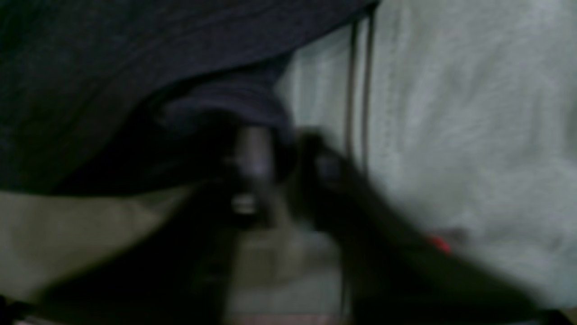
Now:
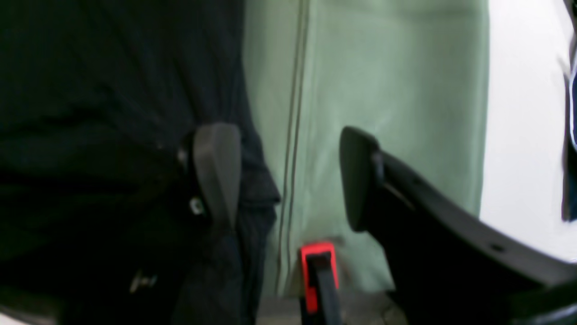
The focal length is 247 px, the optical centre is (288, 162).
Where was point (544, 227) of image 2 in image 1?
out of view
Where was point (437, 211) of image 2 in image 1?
on the gripper
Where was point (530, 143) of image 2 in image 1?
out of view
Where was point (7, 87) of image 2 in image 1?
out of view
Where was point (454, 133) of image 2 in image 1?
out of view
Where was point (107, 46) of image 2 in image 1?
out of view
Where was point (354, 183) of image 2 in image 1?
on the gripper
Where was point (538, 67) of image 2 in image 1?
out of view
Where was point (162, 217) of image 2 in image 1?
on the gripper
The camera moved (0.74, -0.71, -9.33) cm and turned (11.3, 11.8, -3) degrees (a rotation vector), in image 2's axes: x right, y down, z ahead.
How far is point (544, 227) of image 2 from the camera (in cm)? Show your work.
Match in image 1: out of view, so can't triangulate
Depth ≈ 24.4 cm
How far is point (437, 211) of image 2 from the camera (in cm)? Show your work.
Match in image 1: it moves with the camera, so can't triangulate
Depth ≈ 6.2 cm
